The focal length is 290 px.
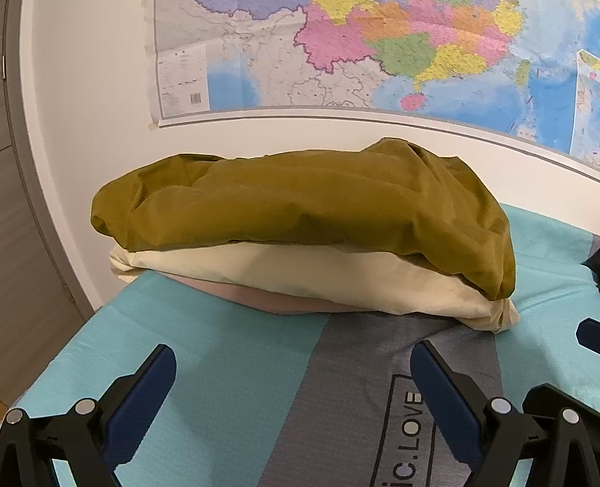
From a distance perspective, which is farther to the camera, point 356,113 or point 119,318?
point 356,113

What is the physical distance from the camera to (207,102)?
18.83 inches

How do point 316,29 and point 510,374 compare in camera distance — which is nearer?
point 510,374

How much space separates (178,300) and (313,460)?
0.659 feet

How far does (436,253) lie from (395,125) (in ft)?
0.906

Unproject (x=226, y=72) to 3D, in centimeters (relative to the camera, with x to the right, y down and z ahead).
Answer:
(-12.8, -30.5, 43.8)

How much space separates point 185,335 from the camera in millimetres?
232

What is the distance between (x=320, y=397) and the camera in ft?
0.586

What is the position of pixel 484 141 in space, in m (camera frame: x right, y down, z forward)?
(0.278, -0.158, 0.354)

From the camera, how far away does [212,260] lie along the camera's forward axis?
0.253 meters

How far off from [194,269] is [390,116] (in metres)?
0.349

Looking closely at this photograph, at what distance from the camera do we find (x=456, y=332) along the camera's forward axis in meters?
0.218

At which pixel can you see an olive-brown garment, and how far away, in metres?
(305, 218), 0.212 metres

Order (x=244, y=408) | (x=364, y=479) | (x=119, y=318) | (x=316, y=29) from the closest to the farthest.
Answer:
(x=364, y=479)
(x=244, y=408)
(x=119, y=318)
(x=316, y=29)

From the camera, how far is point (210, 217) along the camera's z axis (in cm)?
24.1

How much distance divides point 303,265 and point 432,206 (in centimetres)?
11.3

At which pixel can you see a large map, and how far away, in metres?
[385,34], 0.328 metres

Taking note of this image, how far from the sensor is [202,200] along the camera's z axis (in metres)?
0.252

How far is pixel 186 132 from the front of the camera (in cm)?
52.5
